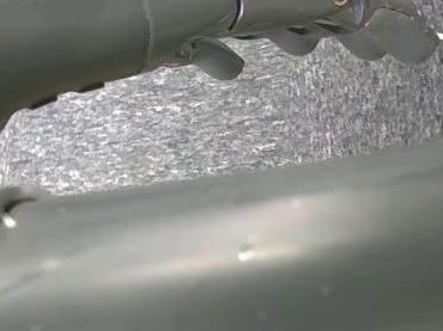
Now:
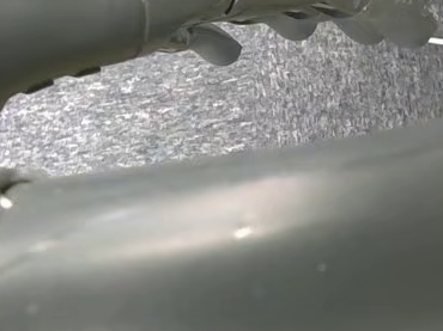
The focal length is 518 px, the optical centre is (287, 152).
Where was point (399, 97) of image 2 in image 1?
[438, 103]
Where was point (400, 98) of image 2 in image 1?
[439, 104]
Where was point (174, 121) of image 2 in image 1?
[205, 116]
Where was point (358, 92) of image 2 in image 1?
[395, 96]
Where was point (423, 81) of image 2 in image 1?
out of view
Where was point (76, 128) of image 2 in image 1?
[107, 118]
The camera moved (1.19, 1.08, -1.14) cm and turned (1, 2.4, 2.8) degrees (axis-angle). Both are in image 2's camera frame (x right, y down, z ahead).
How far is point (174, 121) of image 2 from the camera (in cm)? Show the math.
Same point in image 1: (205, 116)
Lens distortion: small
Corrected for the turn = (205, 116) rotated by (-1, -2.4, -2.8) degrees = (181, 129)
Disparity in y = 129 − 121 = 8 px, too small to triangulate
Depth by eye ≈ 61.6 cm
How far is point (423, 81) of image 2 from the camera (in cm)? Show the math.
Same point in image 1: out of view, so can't triangulate
Depth by eye ≈ 55.0 cm
